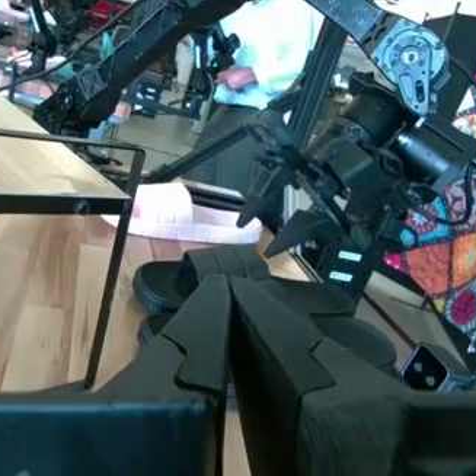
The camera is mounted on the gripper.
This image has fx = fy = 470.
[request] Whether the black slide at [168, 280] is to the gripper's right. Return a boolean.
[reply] false
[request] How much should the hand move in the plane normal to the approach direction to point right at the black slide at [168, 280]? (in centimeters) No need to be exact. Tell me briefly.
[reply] Go 4 centimetres left and 17 centimetres down.
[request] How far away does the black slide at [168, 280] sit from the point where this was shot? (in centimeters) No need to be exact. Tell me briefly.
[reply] 48 centimetres.
